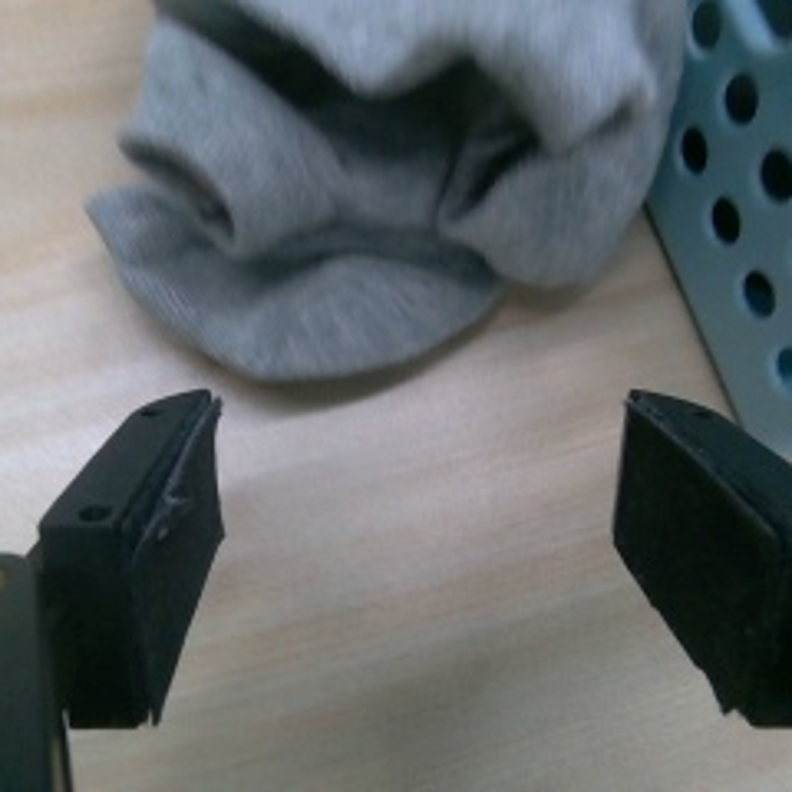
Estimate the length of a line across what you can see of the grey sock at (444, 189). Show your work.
True span ≈ 9.3 cm
Edges: (117, 189), (645, 189)
Span in pixels = 645 - 117 = 528 px
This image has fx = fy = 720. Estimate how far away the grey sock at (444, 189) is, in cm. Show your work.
Depth = focal length * true span / span in pixels = 720 * 9.3 / 528 = 12.7 cm
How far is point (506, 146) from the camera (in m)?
0.121
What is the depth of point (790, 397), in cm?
12.8
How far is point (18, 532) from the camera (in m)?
0.128
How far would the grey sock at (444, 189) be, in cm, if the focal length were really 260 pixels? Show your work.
Depth = focal length * true span / span in pixels = 260 * 9.3 / 528 = 4.6 cm
